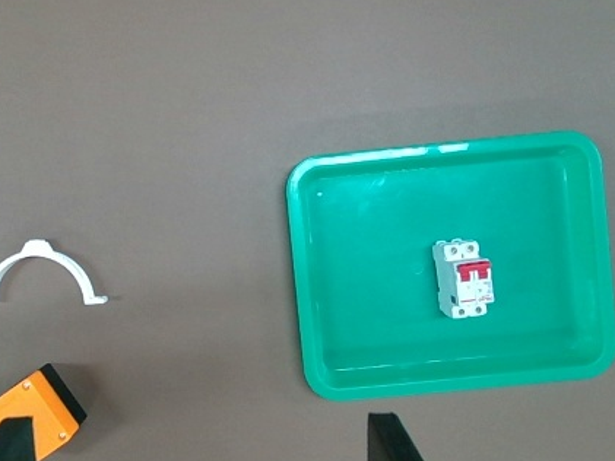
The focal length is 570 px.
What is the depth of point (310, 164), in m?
0.602
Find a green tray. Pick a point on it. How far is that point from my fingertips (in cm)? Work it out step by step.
Where the fingertips would meet: pixel (201, 425), depth: about 16.4 cm
Green tray: pixel (370, 213), depth: about 62.6 cm
Forward = object depth - fingertip depth = 62.6 - 16.4 = 46.2 cm
Right of the fingertips: about 15.6 cm
Down from the fingertips: about -6.6 cm
Total distance = sqrt(forward^2 + right^2 + down^2) = sqrt(46.2^2 + 15.6^2 + (-6.6)^2) = 49.2 cm
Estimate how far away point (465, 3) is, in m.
0.615
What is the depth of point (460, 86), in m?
0.618
